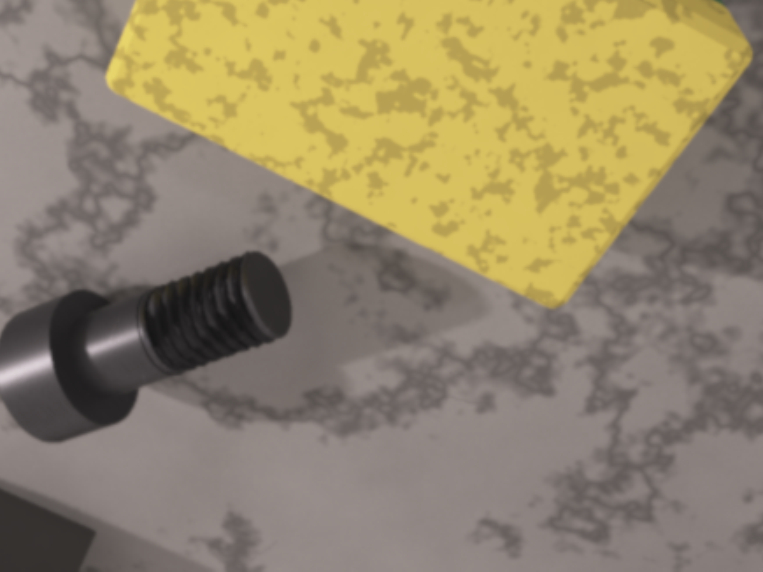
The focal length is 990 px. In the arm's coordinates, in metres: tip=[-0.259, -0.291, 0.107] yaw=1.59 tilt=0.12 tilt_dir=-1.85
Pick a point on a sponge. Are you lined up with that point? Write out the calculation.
Sponge: pixel (418, 34)
Going straight down, the gripper lands at: (415, 127)
Offset right in the picture ≈ 0.000 m
Offset up in the picture ≈ 0.018 m
Picture right, in the arm's axes = (cos(yaw), sin(yaw)) = (cos(1.59), sin(1.59)) = (-0.019, 1.000)
Picture up, in the arm's axes = (-sin(yaw), cos(yaw)) = (-1.000, -0.019)
Move = offset right * picture right + offset up * picture up = 0.000 * (-0.019, 1.000) + 0.018 * (-1.000, -0.019) = (-0.018, 0.000) m
Goal = tip + move = (-0.259, -0.291) + (-0.018, 0.000) = (-0.277, -0.291) m
Length of the move = sqrt((-0.018)^2 + 0.000^2) = 0.018 m
Lined up (within 0.02 m)? 0.018 < 0.02, so yes
